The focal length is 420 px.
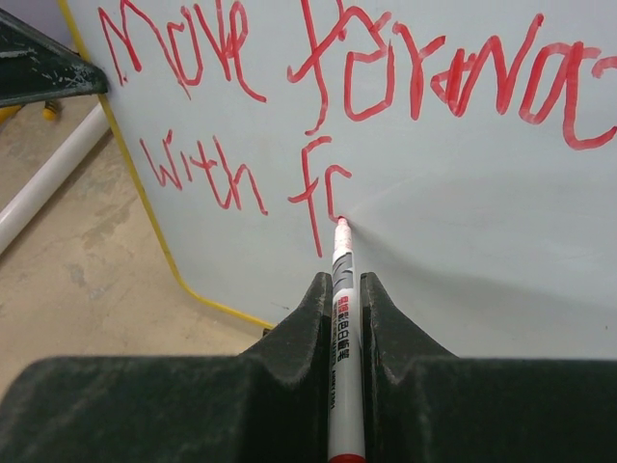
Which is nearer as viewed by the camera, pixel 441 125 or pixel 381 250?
pixel 441 125

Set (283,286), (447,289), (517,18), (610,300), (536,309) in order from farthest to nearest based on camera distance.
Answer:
(283,286), (447,289), (536,309), (610,300), (517,18)

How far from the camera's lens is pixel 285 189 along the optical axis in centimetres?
22.6

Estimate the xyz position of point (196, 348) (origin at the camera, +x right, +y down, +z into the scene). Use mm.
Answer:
(-91, 96, 352)

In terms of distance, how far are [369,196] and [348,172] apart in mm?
15

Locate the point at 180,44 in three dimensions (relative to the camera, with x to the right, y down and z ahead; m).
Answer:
(-0.061, -0.091, 0.211)

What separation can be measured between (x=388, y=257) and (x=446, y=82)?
92 mm

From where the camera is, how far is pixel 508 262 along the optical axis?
174 millimetres

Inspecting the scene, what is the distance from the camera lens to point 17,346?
1.386 ft

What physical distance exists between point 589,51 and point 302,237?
161mm

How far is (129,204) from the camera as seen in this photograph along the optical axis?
0.464m

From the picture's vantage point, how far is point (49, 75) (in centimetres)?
24.5

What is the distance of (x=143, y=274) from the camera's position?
41.1 cm

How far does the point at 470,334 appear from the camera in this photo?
20.7cm

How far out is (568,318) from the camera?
6.75 inches

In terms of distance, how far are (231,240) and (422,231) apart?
136 millimetres

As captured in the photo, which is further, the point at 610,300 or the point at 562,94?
the point at 610,300
